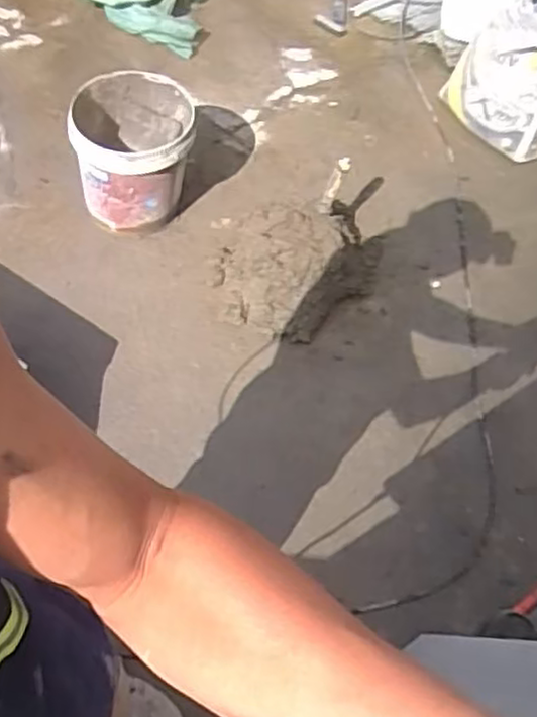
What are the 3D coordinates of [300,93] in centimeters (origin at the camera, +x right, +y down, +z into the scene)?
(9.2, -79.7, 208.2)

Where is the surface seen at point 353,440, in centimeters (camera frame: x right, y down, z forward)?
(18.0, 17.6, 157.3)

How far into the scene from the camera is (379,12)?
232.3cm

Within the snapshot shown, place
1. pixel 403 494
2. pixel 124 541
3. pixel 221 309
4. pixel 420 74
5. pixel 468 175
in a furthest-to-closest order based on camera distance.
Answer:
pixel 420 74 > pixel 468 175 > pixel 221 309 > pixel 403 494 > pixel 124 541

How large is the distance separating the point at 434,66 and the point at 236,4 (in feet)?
2.318

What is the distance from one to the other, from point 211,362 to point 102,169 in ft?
1.694

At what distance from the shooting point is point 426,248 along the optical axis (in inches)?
73.51

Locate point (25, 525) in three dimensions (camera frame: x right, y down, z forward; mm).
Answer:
(-102, 70, 287)

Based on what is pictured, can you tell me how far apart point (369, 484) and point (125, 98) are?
107.4 cm

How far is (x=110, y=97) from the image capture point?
1676 millimetres

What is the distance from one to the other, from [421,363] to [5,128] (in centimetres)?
130.8

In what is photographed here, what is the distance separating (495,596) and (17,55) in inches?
79.87

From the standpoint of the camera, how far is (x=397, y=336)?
5.717 feet

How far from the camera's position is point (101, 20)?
2.174 meters

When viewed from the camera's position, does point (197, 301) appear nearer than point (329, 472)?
No

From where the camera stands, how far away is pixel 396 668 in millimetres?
332

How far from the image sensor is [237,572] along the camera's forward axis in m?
0.353

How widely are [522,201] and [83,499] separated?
1.886 m

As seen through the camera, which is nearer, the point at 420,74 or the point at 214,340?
the point at 214,340

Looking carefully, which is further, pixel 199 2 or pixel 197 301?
pixel 199 2

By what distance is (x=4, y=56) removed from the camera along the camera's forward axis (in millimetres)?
2102

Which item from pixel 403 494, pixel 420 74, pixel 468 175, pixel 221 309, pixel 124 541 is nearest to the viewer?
pixel 124 541

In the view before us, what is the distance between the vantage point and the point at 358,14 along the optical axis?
2.309m
